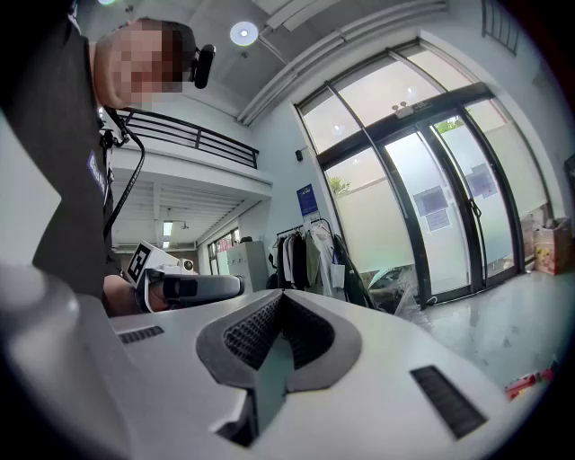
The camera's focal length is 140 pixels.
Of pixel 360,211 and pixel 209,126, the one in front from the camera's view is pixel 360,211.
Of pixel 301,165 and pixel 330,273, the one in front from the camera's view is pixel 330,273.
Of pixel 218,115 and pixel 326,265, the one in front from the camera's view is pixel 326,265.
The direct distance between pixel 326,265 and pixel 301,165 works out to 1.67 m.
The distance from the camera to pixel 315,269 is 1.46 m.
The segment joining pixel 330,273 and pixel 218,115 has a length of 4.06 m.
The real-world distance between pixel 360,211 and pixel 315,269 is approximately 1.16 m.
